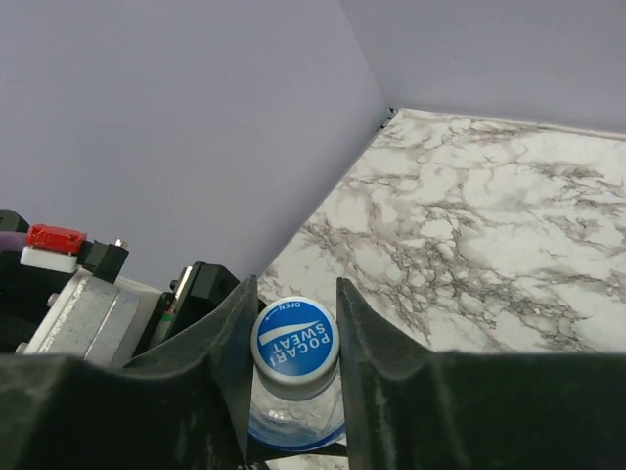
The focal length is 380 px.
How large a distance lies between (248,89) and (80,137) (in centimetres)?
28.3

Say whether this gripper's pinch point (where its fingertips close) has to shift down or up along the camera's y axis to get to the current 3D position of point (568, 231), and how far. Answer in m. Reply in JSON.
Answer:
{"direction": "up", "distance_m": 0.028}

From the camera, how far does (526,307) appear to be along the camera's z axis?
508 mm

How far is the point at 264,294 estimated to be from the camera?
75.8cm

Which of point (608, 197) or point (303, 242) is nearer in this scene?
point (608, 197)

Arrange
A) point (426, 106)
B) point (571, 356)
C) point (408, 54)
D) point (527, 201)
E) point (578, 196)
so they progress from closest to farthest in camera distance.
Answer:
point (571, 356) → point (578, 196) → point (527, 201) → point (408, 54) → point (426, 106)

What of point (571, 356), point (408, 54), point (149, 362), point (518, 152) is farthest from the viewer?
point (408, 54)

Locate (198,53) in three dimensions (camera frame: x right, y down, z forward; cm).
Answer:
(-18.7, -29.2, 60.3)

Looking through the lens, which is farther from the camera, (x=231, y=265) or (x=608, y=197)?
(x=231, y=265)

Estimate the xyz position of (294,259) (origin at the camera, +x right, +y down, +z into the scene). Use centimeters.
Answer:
(-4.2, 4.4, 77.0)

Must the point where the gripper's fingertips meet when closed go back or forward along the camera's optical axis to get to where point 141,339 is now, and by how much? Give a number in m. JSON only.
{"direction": "forward", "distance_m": 0.037}

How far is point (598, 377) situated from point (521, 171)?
68.4 cm

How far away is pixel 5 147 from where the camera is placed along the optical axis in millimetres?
490

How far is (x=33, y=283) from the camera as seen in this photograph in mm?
191

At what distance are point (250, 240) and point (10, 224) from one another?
1.940 feet

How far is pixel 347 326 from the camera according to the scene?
10.7 centimetres

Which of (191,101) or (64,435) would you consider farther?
(191,101)

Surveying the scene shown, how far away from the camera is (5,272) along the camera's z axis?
0.182 meters

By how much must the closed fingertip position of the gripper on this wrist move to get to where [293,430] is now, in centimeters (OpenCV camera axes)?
(-0.3, 5.8, 0.4)

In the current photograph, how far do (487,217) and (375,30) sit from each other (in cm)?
42.6

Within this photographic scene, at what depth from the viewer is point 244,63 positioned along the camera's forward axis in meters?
0.656

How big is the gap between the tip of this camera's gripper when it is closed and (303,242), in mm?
637

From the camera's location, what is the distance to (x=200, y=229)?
0.705m

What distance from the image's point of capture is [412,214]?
2.254 feet

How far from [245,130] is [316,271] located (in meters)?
0.291

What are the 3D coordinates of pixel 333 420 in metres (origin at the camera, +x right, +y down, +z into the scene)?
(0.007, 0.075, 0.156)

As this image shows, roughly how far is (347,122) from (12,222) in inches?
28.96
